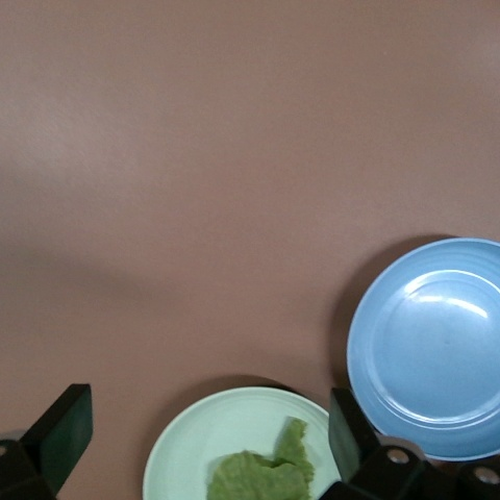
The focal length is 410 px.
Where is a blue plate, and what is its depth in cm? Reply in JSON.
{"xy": [456, 349], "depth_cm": 36.5}
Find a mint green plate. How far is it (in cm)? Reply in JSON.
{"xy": [234, 421], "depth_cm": 36.9}
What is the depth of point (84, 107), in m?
0.356
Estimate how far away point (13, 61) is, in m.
0.353
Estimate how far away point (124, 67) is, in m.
0.354
